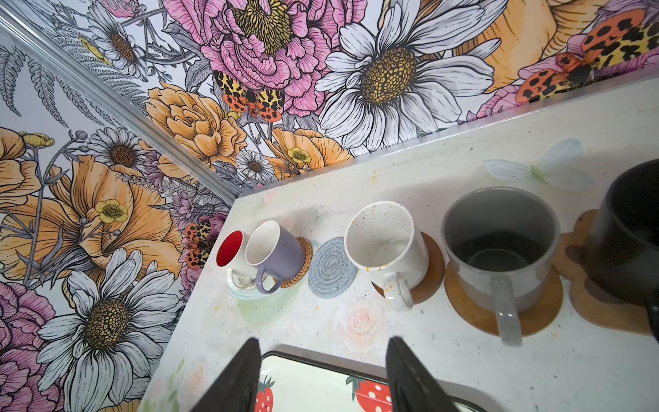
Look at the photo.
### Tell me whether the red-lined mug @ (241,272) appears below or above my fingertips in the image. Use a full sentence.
The red-lined mug @ (241,272) appears above the fingertips in the image.

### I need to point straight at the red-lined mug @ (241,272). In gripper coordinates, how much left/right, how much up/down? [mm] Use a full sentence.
The in-plane displacement from the gripper axis to the red-lined mug @ (241,272) amounts to 167 mm to the left and 227 mm down.

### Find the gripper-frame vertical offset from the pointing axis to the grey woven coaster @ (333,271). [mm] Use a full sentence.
The up/down offset of the grey woven coaster @ (333,271) from the tool axis, in the end effector's frame, is 181 mm down.

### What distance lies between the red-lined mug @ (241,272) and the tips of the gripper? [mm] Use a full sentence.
Measured at the fingertips, my distance to the red-lined mug @ (241,272) is 431 mm.

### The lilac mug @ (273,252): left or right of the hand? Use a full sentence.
The lilac mug @ (273,252) lies to the gripper's left.

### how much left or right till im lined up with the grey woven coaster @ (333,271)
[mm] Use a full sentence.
The lateral shift required before the jaws line up with the grey woven coaster is 22 mm to the right.

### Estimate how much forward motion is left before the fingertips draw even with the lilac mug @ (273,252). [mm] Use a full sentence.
Along the gripper's pointing direction, the lilac mug @ (273,252) lies ahead of the fingertips by 273 mm.

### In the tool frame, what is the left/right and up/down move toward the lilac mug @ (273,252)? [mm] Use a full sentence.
To center the lilac mug @ (273,252) on the tool axis, the gripper moves 82 mm to the left and 144 mm down.

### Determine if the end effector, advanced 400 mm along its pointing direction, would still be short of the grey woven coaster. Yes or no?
No.

